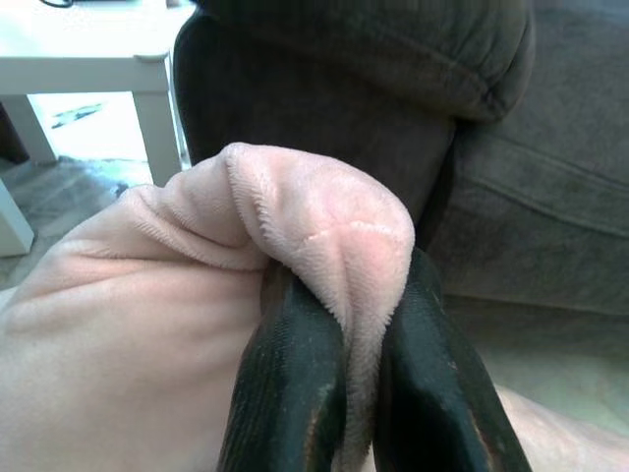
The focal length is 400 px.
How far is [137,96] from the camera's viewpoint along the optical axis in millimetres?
542

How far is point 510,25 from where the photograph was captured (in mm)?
229

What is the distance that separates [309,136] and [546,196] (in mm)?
201

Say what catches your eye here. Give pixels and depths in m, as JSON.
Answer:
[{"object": "pillow", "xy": [324, 231], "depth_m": 0.064}]

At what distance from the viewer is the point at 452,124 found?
1.008 ft

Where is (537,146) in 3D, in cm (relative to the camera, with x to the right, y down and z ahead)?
(17.6, -7.0, 31.5)

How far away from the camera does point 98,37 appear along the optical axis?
52.7 centimetres

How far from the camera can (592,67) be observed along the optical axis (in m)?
0.355

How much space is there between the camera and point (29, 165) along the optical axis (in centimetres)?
86.8

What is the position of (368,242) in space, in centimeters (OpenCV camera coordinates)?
(0.8, 0.1, 6.4)

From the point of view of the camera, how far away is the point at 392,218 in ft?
0.230

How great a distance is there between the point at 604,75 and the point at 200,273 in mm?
406

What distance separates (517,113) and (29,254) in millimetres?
798

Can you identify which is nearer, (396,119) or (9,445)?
(9,445)

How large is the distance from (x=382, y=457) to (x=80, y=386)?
0.081 metres

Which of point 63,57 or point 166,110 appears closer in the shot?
point 63,57

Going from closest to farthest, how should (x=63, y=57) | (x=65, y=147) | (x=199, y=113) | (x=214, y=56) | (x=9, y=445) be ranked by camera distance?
(x=9, y=445) < (x=214, y=56) < (x=199, y=113) < (x=63, y=57) < (x=65, y=147)

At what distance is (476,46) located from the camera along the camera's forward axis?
22.8 cm
